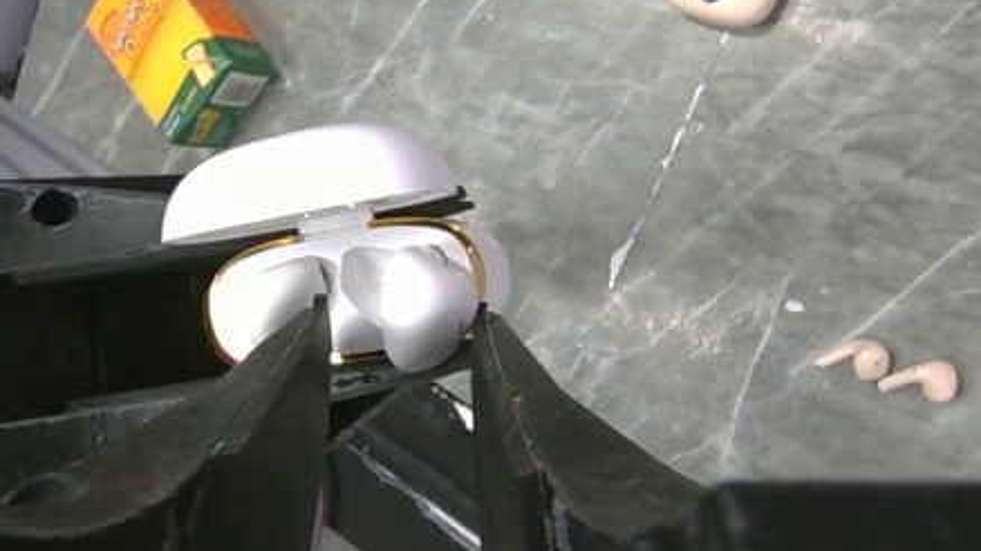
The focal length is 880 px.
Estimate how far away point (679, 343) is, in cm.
44.3
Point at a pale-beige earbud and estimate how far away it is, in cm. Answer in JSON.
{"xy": [867, 355], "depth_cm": 39.0}
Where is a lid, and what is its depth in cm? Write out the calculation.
Location: (281, 182)
Edge pixels: (301, 130), (311, 219)
Span in the image = √((311 - 301)² + (219 - 130)²) = 90 px
Actual span ≈ 1.5 cm
Distance from the camera = focal length · actual span / span in the image = 880 · 1.5 / 90 = 14.7 cm
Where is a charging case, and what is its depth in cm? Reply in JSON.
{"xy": [330, 189], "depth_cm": 14.4}
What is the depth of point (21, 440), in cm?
17.1
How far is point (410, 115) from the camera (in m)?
0.520
